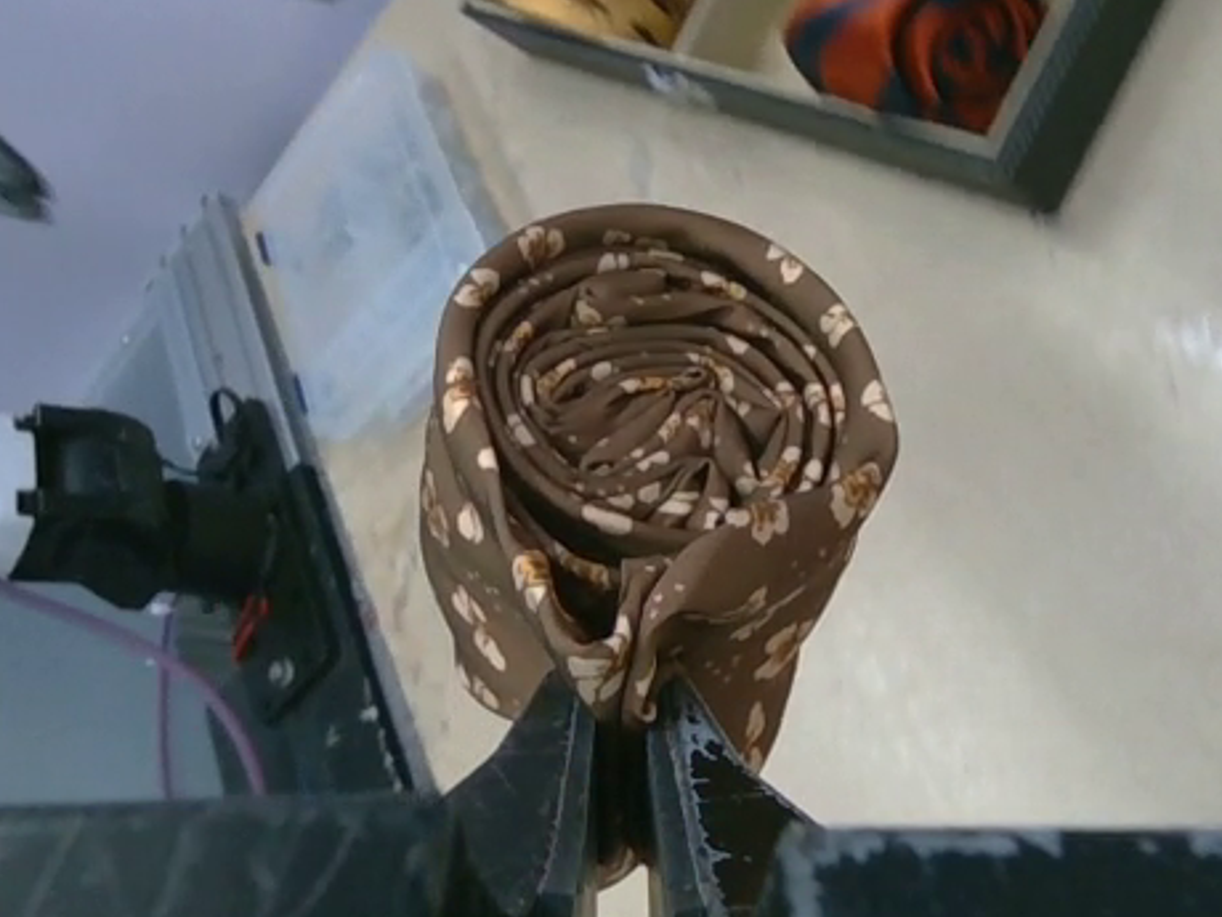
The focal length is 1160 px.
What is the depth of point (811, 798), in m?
0.413
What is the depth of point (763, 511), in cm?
12.8
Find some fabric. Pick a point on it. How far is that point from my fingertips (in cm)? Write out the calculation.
Where the fingertips would meet: pixel (626, 680), depth ≈ 14.6 cm
Fabric: pixel (660, 421), depth ≈ 15.0 cm
Ahead = object depth - fingertip depth = 15.0 - 14.6 = 0.4 cm
Right of the fingertips ≈ 0.4 cm
Down from the fingertips ≈ -3.3 cm
Straight-line distance = √(ahead² + right² + down²) = √(0.4² + 0.4² + (-3.3)²) = 3.3 cm
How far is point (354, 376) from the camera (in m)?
0.598
